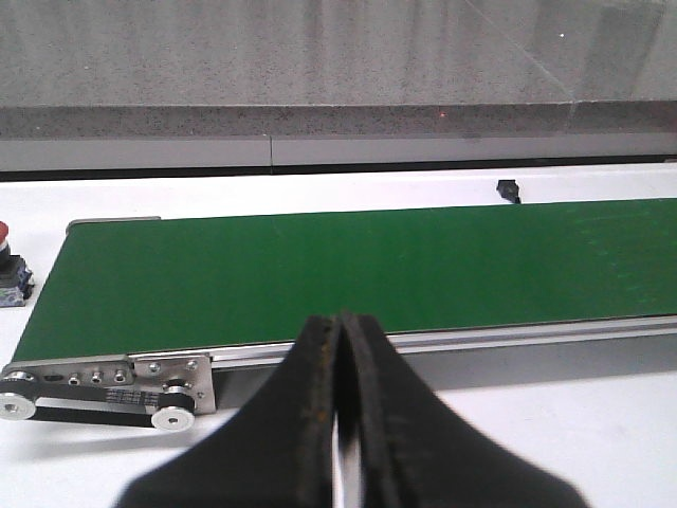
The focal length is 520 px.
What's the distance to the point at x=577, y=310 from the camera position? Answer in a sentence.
From the lens, the point at x=577, y=310 is about 39.5 cm away.

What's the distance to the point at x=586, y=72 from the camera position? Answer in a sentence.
From the lens, the point at x=586, y=72 is about 70.4 cm away.

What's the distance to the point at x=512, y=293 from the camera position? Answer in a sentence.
From the lens, the point at x=512, y=293 is about 40.8 cm away.

